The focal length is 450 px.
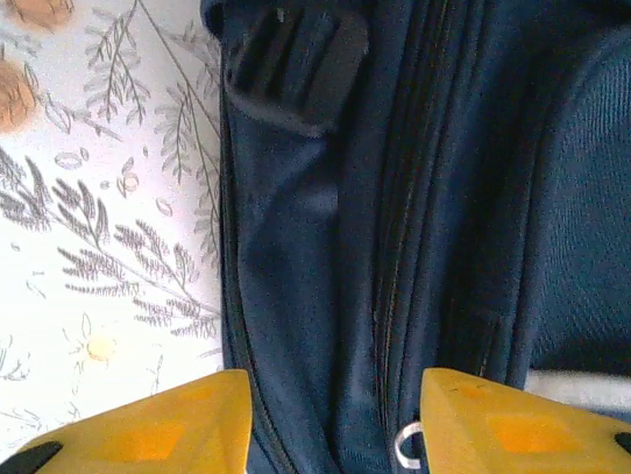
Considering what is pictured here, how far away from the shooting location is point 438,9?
0.134 m

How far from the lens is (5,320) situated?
17.2cm

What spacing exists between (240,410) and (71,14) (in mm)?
170

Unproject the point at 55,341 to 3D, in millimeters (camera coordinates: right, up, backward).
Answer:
(-101, -41, -179)

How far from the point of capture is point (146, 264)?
0.191 meters

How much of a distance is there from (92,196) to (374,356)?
0.126 m

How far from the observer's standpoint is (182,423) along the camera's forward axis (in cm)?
7.2

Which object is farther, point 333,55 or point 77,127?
point 77,127

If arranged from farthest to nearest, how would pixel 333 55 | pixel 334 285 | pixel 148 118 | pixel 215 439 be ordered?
1. pixel 148 118
2. pixel 334 285
3. pixel 333 55
4. pixel 215 439

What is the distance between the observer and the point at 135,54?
0.609ft

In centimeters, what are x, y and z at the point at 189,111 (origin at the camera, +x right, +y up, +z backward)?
(-5.4, 5.4, -19.5)

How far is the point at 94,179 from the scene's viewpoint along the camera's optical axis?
18.2cm

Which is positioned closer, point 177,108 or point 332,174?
point 332,174

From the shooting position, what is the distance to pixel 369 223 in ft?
0.490

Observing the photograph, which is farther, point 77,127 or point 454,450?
point 77,127

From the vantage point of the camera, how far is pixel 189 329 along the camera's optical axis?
0.655 feet

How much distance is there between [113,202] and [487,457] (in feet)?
0.553

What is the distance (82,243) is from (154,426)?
0.129m

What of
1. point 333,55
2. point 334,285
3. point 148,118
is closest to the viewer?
point 333,55

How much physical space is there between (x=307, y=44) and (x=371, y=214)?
0.189 ft

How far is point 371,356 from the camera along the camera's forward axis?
15.5 centimetres

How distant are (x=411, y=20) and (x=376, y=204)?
58 mm

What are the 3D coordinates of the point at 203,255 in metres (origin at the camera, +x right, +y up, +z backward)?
(-0.049, -0.008, -0.201)
